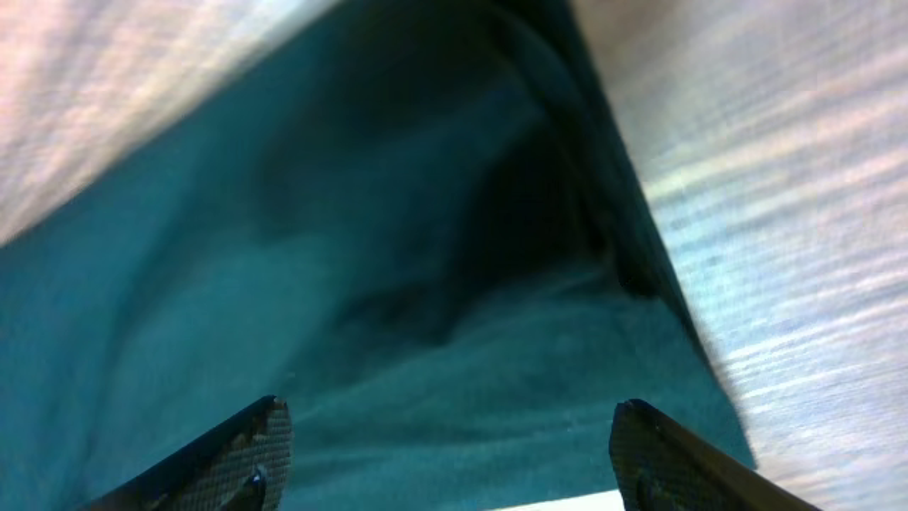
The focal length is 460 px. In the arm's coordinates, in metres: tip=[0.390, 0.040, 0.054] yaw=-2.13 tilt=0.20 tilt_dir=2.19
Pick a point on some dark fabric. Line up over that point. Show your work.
Dark fabric: at (329, 254)
Where the gripper would land: (465, 256)
Gap right in the picture ≈ -0.047 m
Gap up in the picture ≈ -0.008 m
Picture right, in the arm's axes = (cos(yaw), sin(yaw)) = (cos(-2.13), sin(-2.13)) = (-0.531, -0.848)
Picture up, in the arm's axes = (-sin(yaw), cos(yaw)) = (0.848, -0.531)
Move = gap right × picture right + gap up × picture up = -0.047 × (-0.531, -0.848) + (-0.008) × (0.848, -0.531) = (0.018, 0.044) m
New position = tip + move = (0.390, 0.040) + (0.018, 0.044) = (0.408, 0.084) m
Length of the move = √(0.018² + 0.044²) = 0.048 m
Lined up before the move (within 0.02 m)? 0.048 ≥ 0.02, so no
